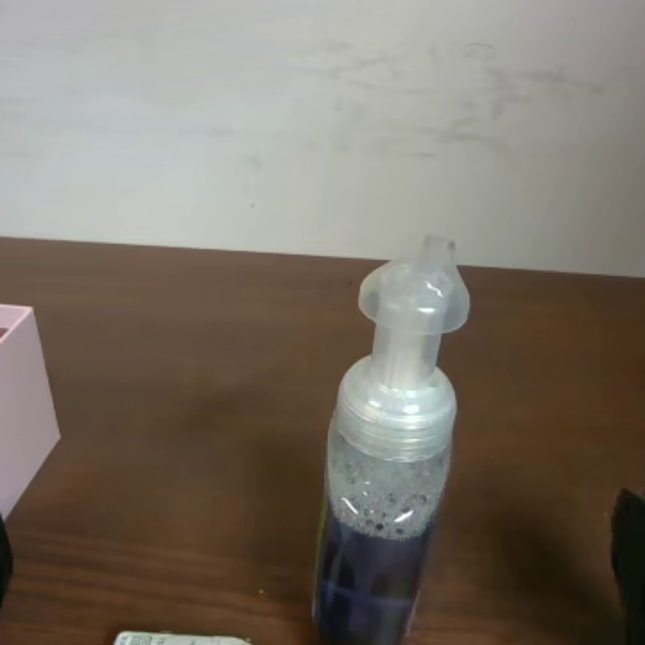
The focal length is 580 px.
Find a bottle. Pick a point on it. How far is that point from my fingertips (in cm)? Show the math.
Where the fingertips would meet: at (285, 534), depth ≈ 9.5 cm
Bottle: at (389, 432), depth ≈ 18.7 cm
Forward = object depth - fingertip depth = 18.7 - 9.5 = 9.2 cm
Right of the fingertips ≈ 3.3 cm
Down from the fingertips ≈ 0.1 cm
Straight-line distance = √(forward² + right² + down²) = √(9.2² + 3.3² + 0.1²) = 9.8 cm
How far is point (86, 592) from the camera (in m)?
0.274
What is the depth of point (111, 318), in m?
0.500
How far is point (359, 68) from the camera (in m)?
0.537
